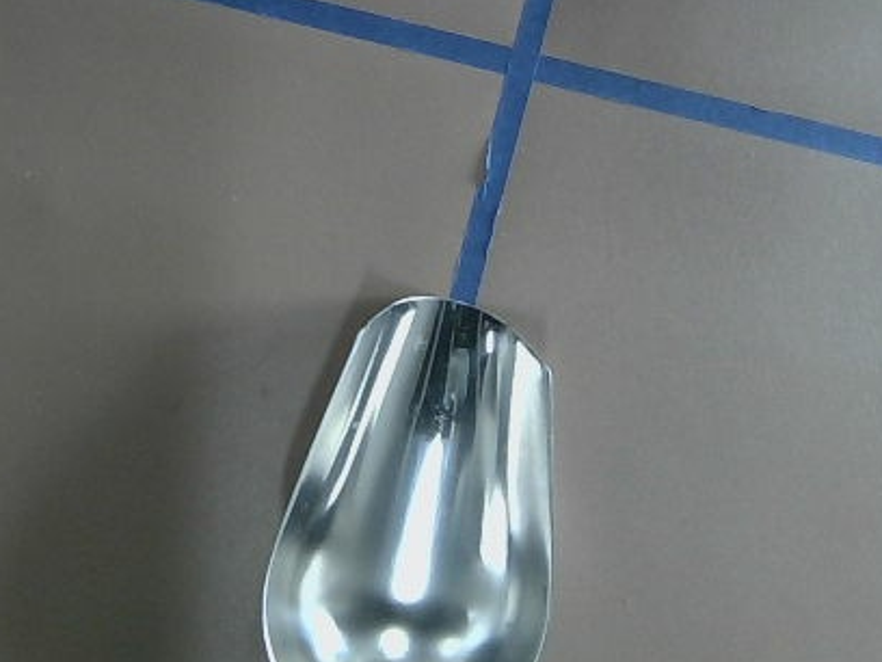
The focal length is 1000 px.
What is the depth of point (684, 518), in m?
0.371
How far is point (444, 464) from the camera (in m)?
0.345
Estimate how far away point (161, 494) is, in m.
0.366
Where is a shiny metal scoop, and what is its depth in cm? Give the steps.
Location: (407, 580)
Edges: (288, 509), (550, 509)
Size in pixels = 550 - 288 = 262 px
True size: about 9.2 cm
Depth = focal length * true size / size in pixels = 1000 * 9.2 / 262 = 35.1 cm
